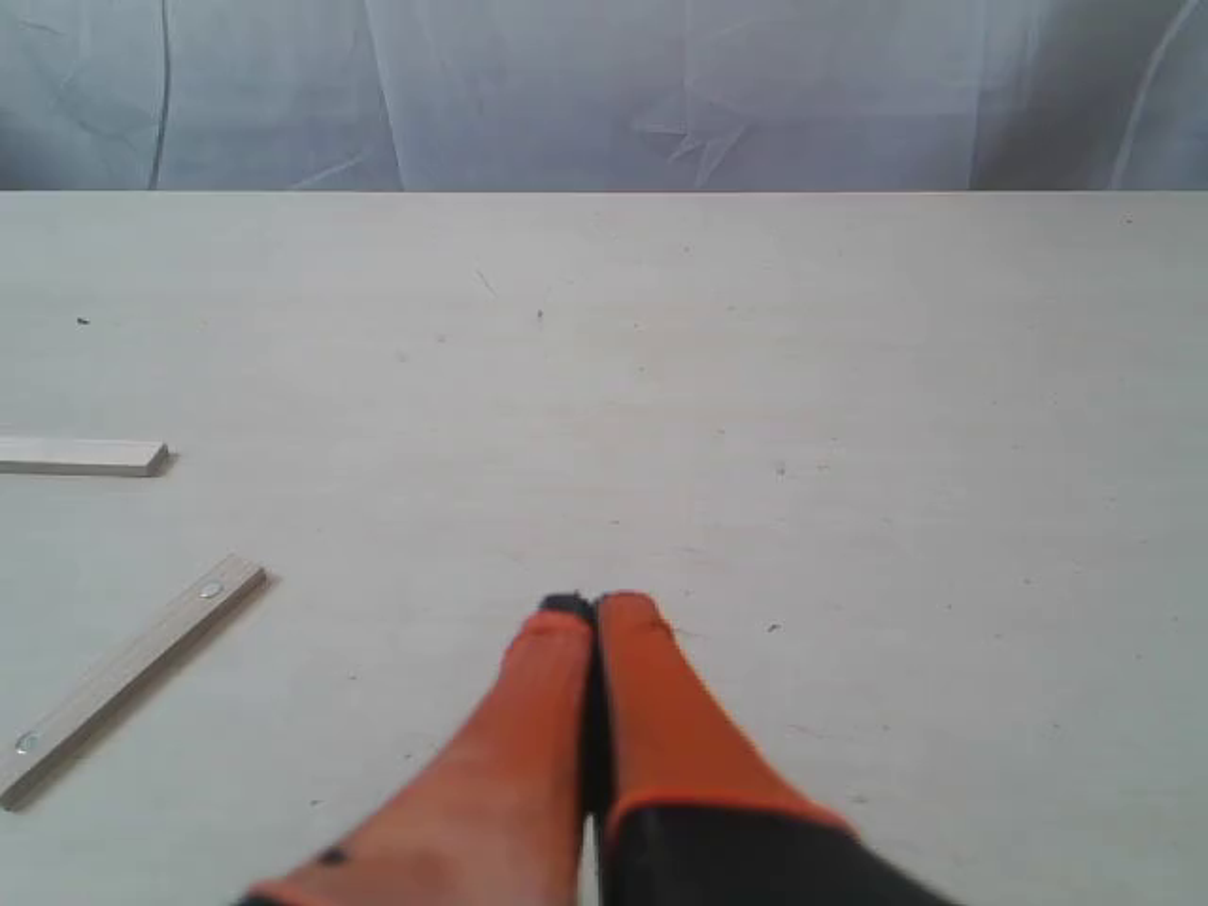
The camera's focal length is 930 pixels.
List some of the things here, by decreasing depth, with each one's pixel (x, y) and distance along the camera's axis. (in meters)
1. wooden strip: [117, 469], 0.418 m
2. wooden strip: [55, 737], 0.310 m

